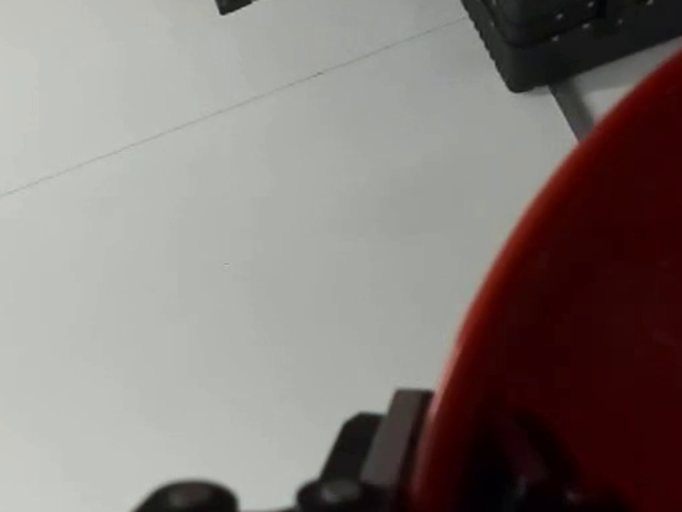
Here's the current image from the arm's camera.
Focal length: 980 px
(1) how far away is the point at (142, 259) from the camera in this shot
Solution: ~65.5 centimetres
(2) Can you tell if the point at (137, 184) is more than 160 centimetres away from the camera? Return a boolean.
Solution: False
(3) Could you check if the point at (129, 448) is closer to the camera than 29 centimetres? Return a boolean.
Solution: False
(4) How much distance separates the camera from the point at (283, 224)?
Solution: ~65.0 centimetres
(5) Please give distance of the point at (418, 120) from the point at (283, 224).
Solution: ~11.3 centimetres
(6) Can you measure the point at (142, 259) to the point at (129, 448)?
Solution: ~13.2 centimetres
(7) From this vantage point, how far off is the point at (237, 133)?
Solution: ~68.8 centimetres
